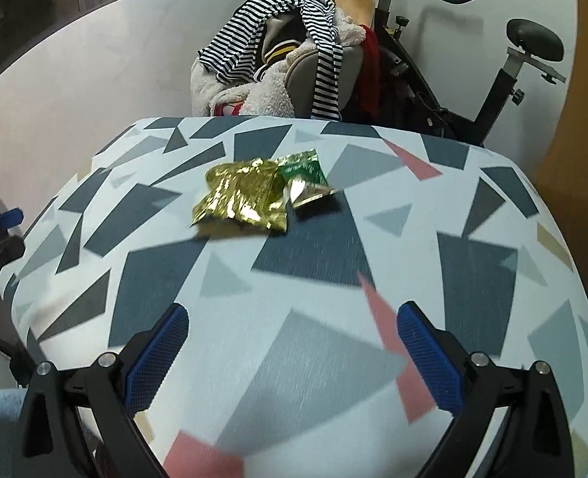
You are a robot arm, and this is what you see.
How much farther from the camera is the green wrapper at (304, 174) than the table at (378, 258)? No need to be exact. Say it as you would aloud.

sixty-six millimetres

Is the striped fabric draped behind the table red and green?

No, the striped fabric is black and white.

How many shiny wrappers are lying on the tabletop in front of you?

Two

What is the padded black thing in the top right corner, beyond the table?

An exercise bike seat

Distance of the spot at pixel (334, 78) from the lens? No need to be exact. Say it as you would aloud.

six hundred four millimetres

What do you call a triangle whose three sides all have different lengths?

A scalene triangle

